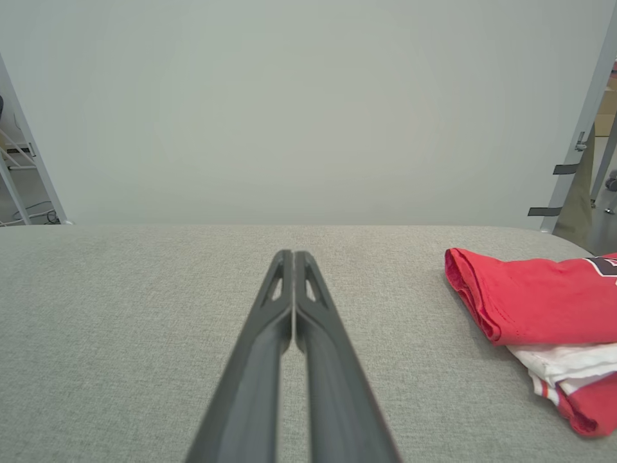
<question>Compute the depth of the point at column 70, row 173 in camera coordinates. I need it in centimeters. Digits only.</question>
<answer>74.3</answer>
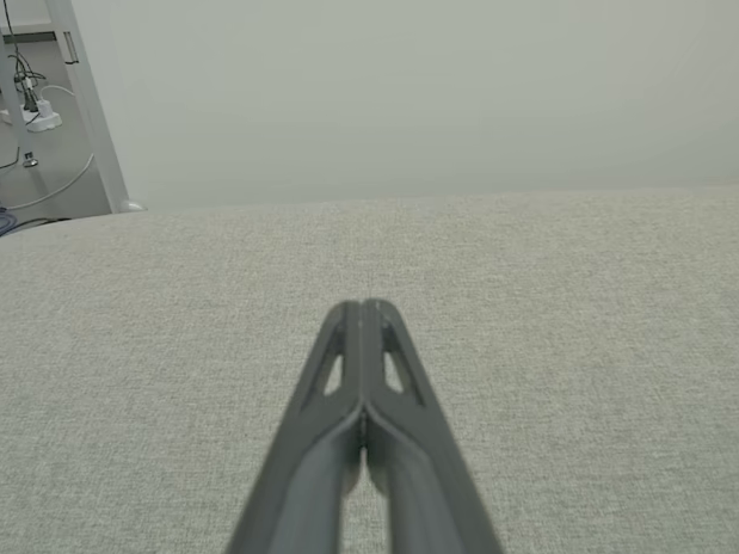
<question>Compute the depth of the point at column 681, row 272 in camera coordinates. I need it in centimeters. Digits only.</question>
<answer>35.7</answer>
